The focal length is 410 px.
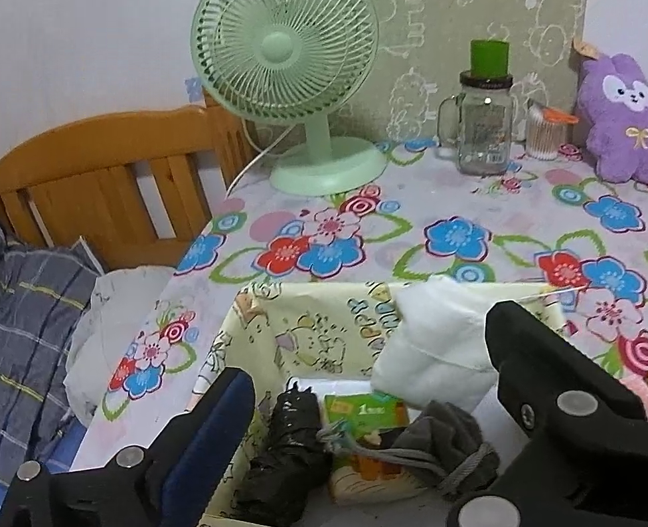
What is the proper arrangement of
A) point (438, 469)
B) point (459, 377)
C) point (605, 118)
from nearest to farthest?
point (438, 469) → point (459, 377) → point (605, 118)

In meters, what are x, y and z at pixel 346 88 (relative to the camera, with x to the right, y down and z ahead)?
(0.020, -0.204, 0.448)

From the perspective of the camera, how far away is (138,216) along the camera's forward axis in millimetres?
848

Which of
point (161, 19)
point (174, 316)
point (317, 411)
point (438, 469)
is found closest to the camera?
point (438, 469)

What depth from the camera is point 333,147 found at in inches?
24.30

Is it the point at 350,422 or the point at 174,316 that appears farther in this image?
the point at 174,316

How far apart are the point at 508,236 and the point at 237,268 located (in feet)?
0.993

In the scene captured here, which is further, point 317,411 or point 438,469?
point 317,411

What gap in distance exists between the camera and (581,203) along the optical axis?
446 millimetres

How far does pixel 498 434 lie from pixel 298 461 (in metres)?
0.132

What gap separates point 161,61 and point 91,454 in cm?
64.2

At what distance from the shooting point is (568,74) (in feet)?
1.735

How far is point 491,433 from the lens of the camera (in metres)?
0.239

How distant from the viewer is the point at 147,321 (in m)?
0.403

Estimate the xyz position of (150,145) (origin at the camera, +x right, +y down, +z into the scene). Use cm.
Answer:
(-34.5, -22.1, 72.1)

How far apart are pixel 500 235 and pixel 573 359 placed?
383 millimetres

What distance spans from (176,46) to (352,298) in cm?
62.5

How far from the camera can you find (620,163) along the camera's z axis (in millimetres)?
457

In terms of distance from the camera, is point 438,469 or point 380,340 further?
point 380,340

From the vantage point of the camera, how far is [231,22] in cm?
38.4

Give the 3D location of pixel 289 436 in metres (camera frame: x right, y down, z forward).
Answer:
(-0.024, 0.102, 0.228)

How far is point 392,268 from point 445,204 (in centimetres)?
13.8

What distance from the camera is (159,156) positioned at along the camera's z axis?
0.733 meters
